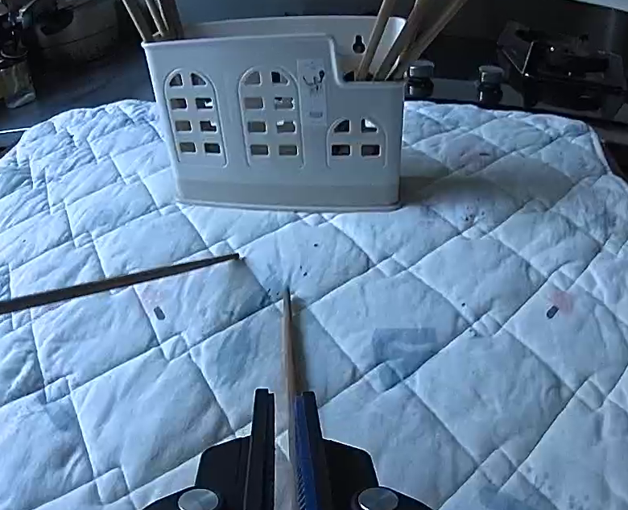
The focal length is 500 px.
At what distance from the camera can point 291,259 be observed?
1.136 feet

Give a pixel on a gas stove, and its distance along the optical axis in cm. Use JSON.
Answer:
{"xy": [559, 64], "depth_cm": 72.7}

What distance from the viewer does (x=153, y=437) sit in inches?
9.11

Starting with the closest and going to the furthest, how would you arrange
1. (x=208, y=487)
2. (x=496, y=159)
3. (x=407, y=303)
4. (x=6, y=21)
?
1. (x=208, y=487)
2. (x=407, y=303)
3. (x=496, y=159)
4. (x=6, y=21)

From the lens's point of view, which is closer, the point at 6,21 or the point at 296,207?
the point at 296,207

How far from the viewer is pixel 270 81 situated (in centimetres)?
33.4

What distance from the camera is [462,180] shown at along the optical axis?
16.71 inches

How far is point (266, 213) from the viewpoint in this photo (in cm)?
39.5

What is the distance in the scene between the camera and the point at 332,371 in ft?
0.881

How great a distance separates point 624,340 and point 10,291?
44.1cm

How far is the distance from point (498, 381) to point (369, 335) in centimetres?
8.1

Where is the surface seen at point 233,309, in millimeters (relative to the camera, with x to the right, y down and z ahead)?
(-51, 34, 308)

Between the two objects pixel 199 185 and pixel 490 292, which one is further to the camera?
pixel 199 185

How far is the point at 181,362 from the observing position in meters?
0.275

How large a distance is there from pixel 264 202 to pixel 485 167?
21.5cm

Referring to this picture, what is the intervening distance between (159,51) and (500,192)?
0.301 meters

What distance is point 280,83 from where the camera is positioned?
1.099ft

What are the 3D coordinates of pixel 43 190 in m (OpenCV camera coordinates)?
(-0.281, -0.071, 0.461)
